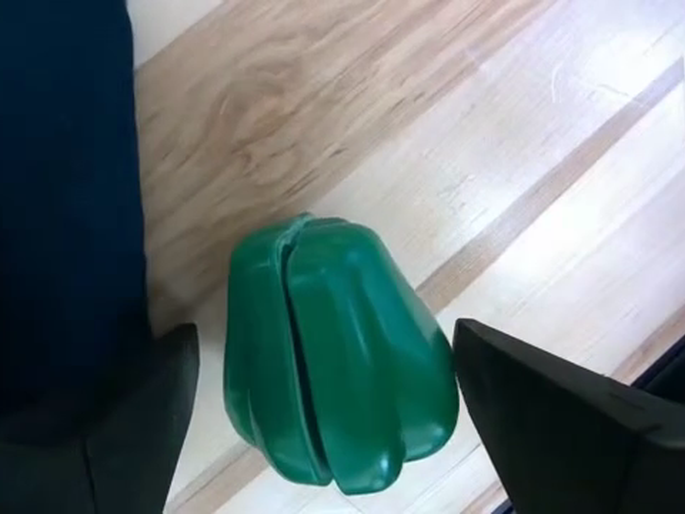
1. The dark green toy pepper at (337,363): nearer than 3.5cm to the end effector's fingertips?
yes
